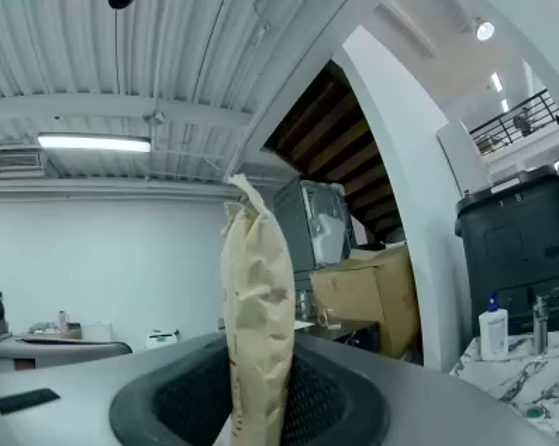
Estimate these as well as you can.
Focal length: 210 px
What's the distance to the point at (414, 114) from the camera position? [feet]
5.2 ft

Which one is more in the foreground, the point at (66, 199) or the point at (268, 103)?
the point at (268, 103)

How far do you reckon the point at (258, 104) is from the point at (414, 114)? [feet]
5.0 ft

